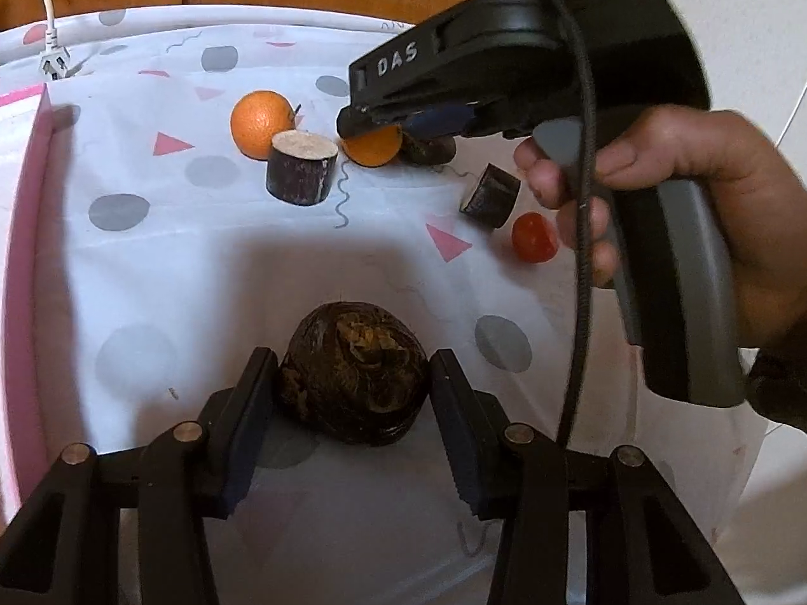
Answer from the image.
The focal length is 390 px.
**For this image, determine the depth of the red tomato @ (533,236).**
The camera is 200 millimetres from the red tomato @ (533,236).

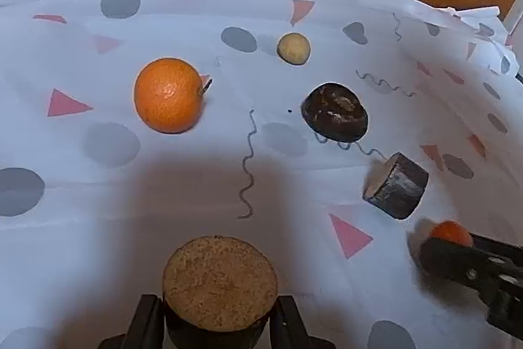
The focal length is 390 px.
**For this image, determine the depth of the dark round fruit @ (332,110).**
The camera is 233 millimetres from the dark round fruit @ (332,110).

